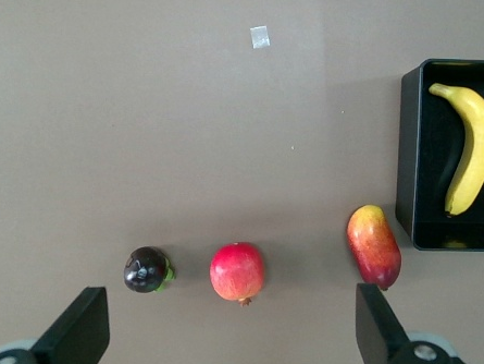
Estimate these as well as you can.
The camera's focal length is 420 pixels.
Q: Any idea how wide the pomegranate at (237, 269) is?
A: about 7.4 centimeters
Q: Estimate the distance from the camera to the banana.
A: about 58.2 centimeters
Q: From this photo, how wide is the small dark purple fruit?
A: about 6.8 centimeters
Q: What's the camera's distance to the small dark purple fruit?
A: about 58.4 centimeters
